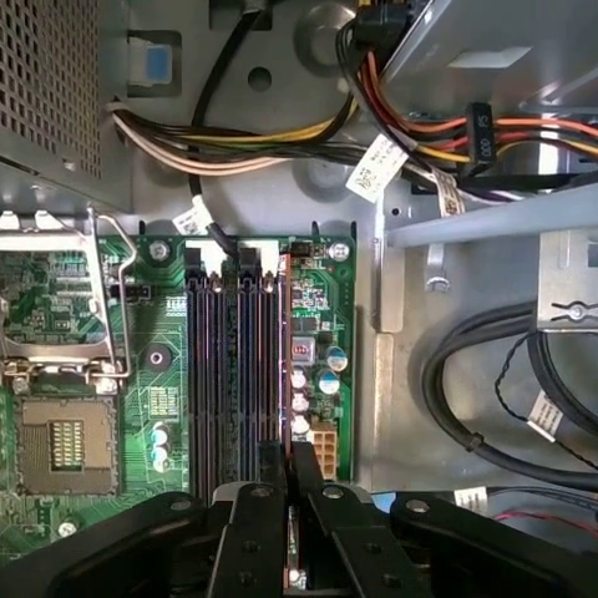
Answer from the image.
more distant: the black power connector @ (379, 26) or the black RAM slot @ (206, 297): black RAM slot
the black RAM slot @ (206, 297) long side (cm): 9.1
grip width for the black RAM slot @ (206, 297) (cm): 1.5
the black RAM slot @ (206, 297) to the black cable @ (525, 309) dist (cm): 13.1
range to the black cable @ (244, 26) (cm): 19.8
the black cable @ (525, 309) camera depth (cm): 20.2
